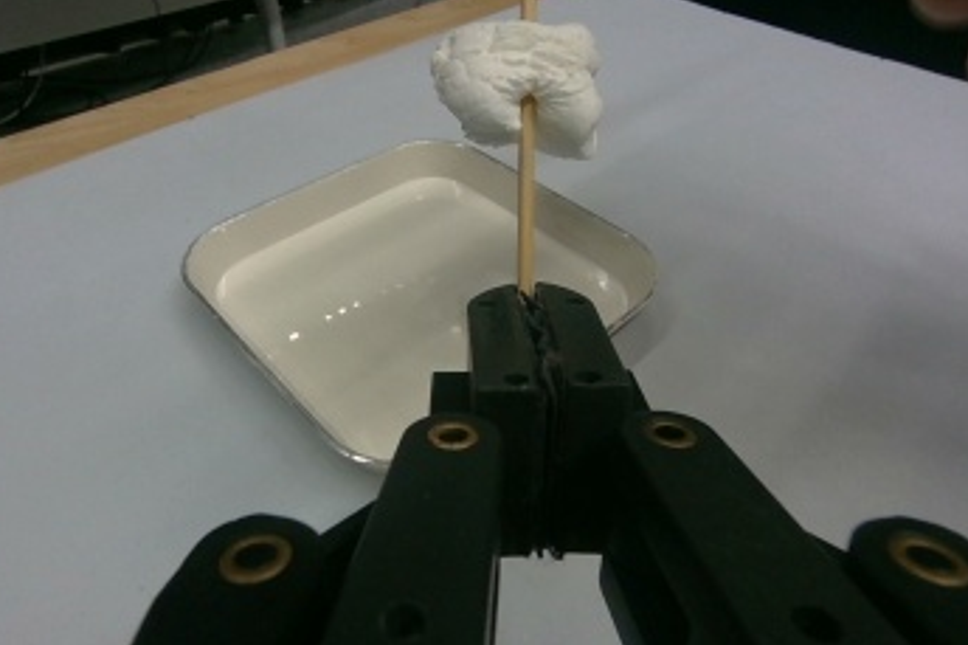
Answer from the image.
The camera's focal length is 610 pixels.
- Quick check: the lumpy white marshmallow wider than 20 mm? (yes/no)
- yes
- I'd like to know which is nearer the camera: the lumpy white marshmallow or the shallow white square tray.
- the lumpy white marshmallow
